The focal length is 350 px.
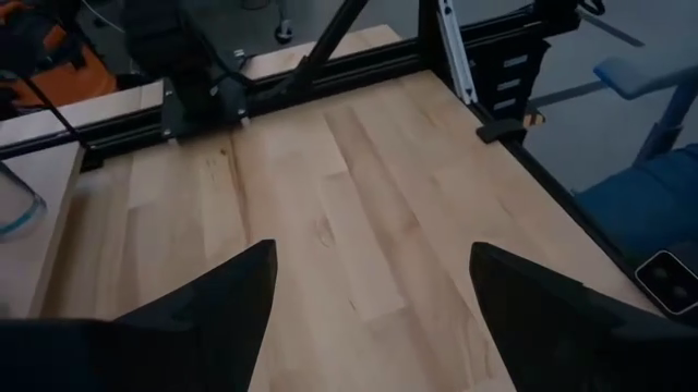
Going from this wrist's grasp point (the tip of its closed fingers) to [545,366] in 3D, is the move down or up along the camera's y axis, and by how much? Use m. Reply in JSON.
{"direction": "down", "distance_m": 0.017}

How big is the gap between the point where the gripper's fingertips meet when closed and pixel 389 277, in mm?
247

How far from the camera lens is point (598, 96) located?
1.883 metres

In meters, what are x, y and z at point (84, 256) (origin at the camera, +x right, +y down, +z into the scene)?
(-0.306, 0.065, 0.400)

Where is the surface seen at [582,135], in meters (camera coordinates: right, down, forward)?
(1.123, -0.313, 1.701)

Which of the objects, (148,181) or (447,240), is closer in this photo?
(447,240)

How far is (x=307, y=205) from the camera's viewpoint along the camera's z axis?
0.417 m

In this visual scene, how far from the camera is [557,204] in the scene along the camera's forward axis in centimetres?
38.4

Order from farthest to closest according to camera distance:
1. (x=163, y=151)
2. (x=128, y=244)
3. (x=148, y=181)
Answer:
1. (x=163, y=151)
2. (x=148, y=181)
3. (x=128, y=244)

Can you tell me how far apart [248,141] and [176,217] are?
0.483 feet

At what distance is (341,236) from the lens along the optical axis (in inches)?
15.09

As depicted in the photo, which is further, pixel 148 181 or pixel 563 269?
pixel 148 181

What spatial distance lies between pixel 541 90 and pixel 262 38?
201.7 centimetres

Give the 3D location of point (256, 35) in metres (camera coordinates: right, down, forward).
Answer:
(-0.745, -1.295, 2.760)

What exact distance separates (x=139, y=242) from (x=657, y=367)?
0.459m

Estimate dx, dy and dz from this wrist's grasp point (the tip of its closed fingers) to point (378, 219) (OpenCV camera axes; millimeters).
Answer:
(20, 3, 284)

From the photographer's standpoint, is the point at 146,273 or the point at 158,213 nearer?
the point at 146,273

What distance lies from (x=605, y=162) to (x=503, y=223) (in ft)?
5.113

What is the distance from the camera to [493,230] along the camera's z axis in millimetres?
370

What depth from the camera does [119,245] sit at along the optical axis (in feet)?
1.330

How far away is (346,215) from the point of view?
0.403 m

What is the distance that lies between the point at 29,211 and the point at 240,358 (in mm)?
458

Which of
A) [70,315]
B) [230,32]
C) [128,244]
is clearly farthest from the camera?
[230,32]

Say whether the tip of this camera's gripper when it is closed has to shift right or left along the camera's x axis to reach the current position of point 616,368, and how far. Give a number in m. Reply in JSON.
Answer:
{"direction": "right", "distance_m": 0.035}

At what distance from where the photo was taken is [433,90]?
54.3 centimetres

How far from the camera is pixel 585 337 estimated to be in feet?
0.214

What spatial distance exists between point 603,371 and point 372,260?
0.302m
